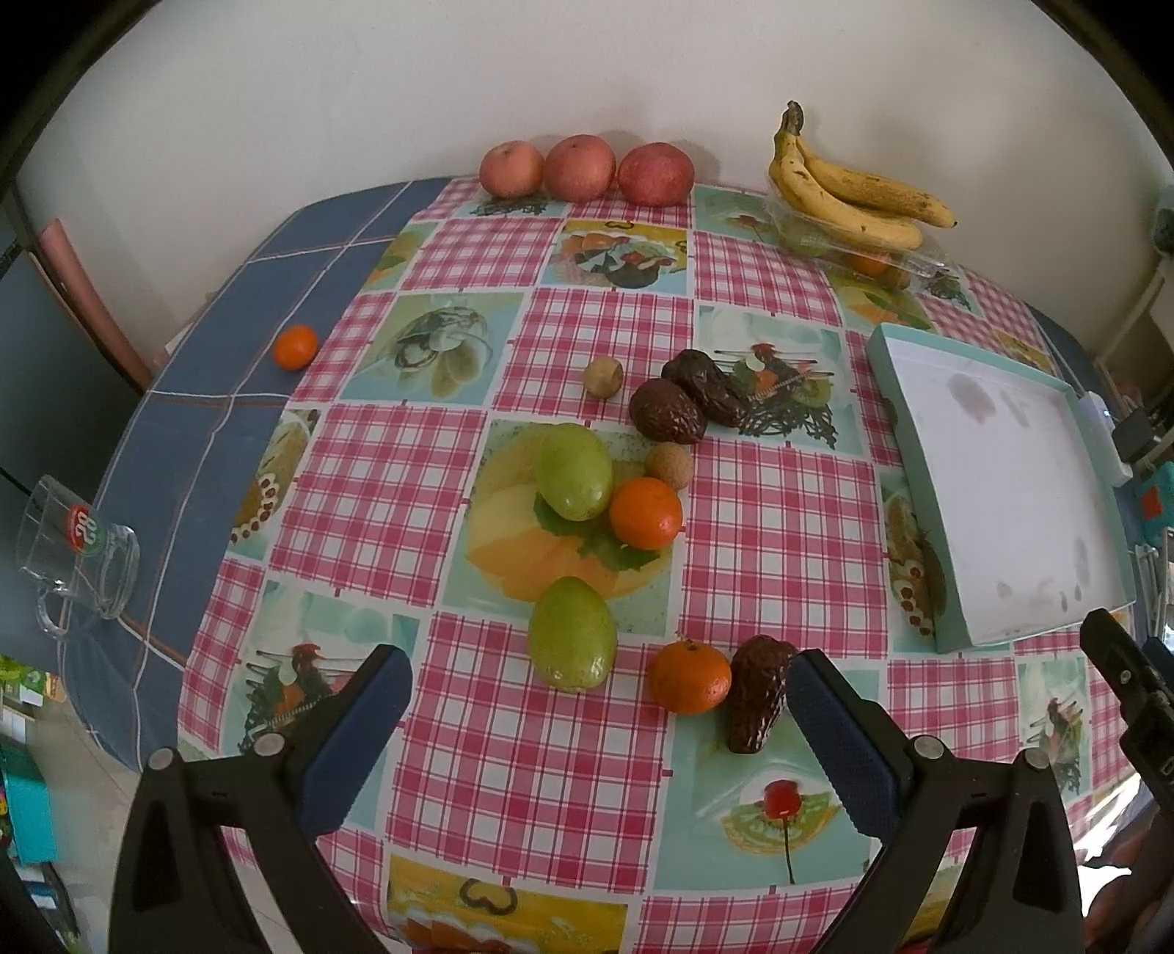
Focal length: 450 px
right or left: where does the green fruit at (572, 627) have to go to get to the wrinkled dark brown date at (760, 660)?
right
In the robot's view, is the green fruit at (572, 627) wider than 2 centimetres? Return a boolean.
true
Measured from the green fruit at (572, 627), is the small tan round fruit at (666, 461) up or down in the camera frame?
up
